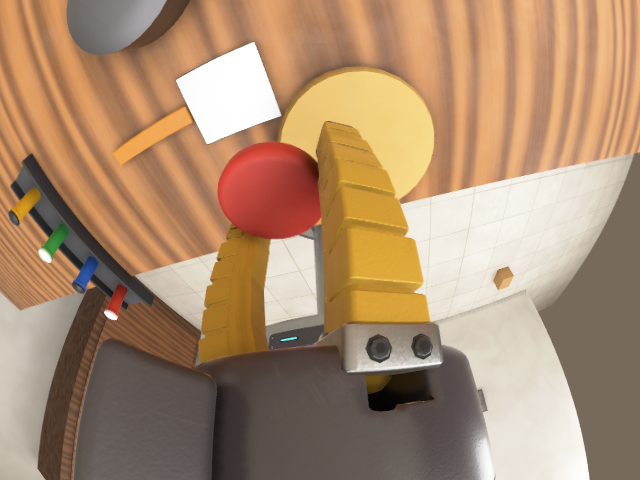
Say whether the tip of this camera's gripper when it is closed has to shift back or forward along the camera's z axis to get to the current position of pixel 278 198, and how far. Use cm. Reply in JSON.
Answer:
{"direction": "back", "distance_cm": 3.1}

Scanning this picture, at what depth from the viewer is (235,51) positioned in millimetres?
147

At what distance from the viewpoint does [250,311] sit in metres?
0.09

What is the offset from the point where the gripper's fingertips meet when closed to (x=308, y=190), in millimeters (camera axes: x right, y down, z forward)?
(-3, -3, -33)

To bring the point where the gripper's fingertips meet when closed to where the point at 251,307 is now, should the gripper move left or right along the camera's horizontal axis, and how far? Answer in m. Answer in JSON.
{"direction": "left", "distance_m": 0.025}

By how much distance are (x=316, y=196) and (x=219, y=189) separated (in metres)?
0.04

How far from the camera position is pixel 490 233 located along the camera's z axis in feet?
5.04

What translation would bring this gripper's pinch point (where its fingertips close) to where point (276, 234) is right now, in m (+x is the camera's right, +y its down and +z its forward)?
(-0.020, 0.015, -0.015)

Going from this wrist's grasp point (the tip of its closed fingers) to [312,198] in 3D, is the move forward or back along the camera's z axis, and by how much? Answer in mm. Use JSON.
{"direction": "back", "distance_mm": 30}

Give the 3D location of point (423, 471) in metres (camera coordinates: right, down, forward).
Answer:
(0.016, 0.035, 0.024)

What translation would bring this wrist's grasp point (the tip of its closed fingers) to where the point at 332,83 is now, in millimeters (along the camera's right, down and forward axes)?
(12, -100, 23)

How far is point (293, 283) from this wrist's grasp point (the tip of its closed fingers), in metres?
1.68

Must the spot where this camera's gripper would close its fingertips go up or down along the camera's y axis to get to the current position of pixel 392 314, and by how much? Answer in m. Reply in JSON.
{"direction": "down", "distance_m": 0.031}

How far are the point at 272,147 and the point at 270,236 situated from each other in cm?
4.8

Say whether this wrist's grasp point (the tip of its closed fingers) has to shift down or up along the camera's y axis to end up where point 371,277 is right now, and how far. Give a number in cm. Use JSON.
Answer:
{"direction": "down", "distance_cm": 2.5}

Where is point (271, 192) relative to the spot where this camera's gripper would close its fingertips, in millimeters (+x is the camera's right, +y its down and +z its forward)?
(-19, -3, -34)

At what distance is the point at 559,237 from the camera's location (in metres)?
1.64

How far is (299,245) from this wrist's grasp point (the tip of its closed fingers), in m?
1.38

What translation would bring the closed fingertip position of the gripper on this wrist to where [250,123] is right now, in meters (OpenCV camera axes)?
(-0.057, -0.081, 0.052)

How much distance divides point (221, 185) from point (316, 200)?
0.04 metres
